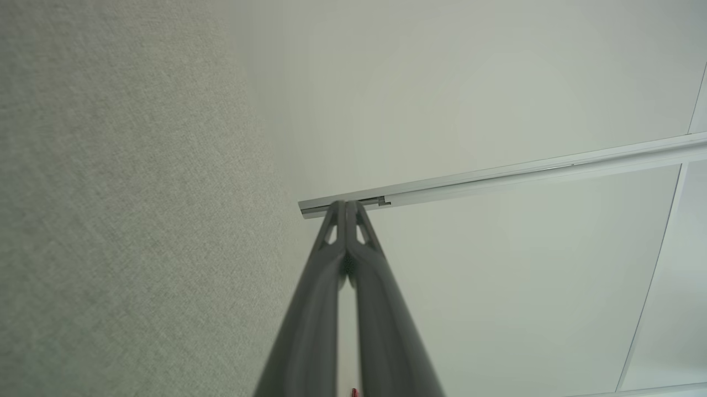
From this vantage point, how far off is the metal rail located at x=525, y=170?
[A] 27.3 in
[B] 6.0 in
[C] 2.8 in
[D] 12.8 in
A

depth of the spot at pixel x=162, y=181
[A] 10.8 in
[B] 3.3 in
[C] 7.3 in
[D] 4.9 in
C

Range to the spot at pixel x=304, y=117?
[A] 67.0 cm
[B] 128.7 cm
A

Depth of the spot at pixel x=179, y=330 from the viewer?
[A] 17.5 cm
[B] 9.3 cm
A

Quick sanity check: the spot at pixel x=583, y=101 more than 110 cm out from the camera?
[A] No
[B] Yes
A

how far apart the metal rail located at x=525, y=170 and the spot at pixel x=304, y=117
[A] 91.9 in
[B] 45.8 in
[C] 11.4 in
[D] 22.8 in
D

